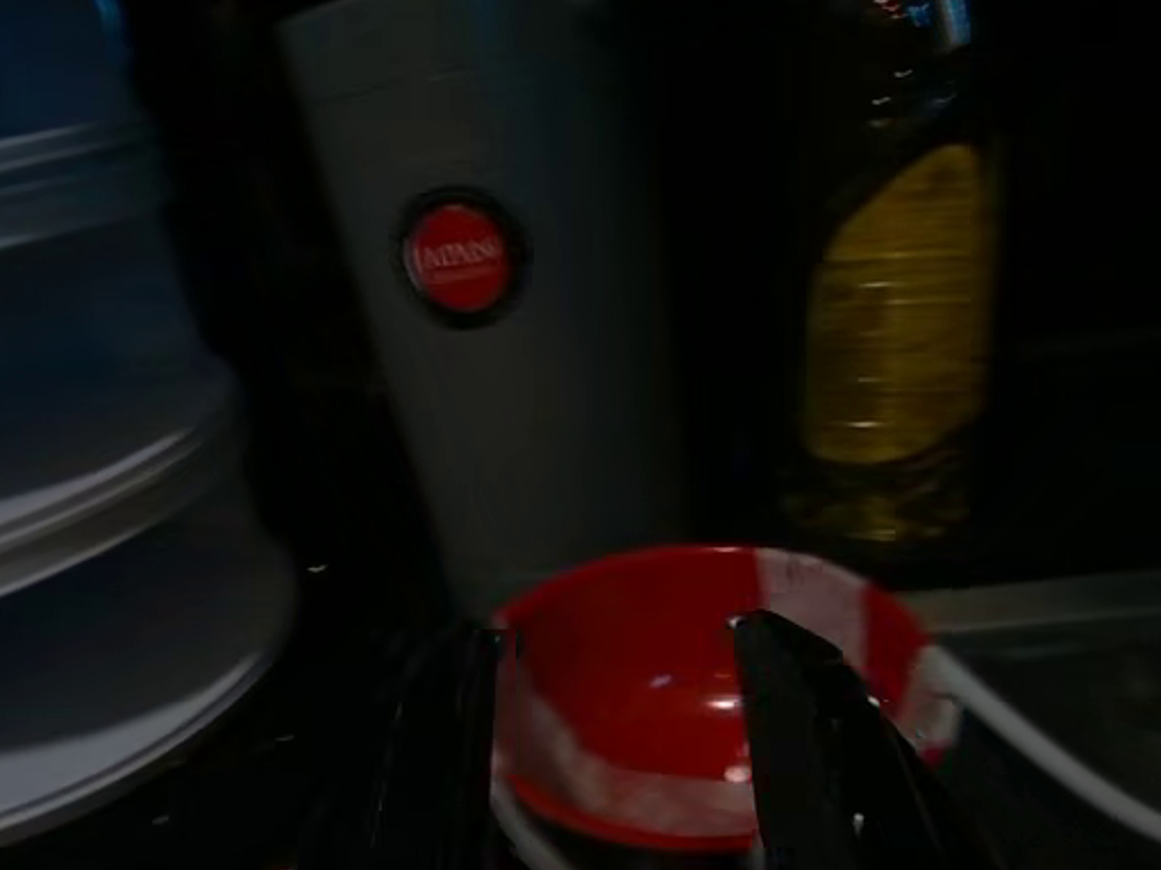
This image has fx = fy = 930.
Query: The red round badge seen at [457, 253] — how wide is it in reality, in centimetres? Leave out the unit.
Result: 3.8
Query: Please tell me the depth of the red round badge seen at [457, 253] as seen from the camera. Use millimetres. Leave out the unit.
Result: 310
